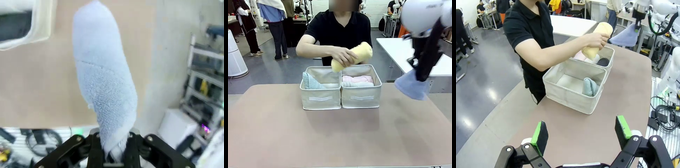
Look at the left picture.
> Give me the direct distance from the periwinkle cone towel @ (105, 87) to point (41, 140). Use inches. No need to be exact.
27 inches
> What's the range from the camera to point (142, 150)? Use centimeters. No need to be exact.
10 centimeters
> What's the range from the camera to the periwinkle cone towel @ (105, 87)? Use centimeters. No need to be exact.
11 centimeters
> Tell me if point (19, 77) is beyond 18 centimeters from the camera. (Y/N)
Y
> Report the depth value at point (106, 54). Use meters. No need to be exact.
0.13 meters
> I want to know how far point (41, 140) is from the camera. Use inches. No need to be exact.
23 inches
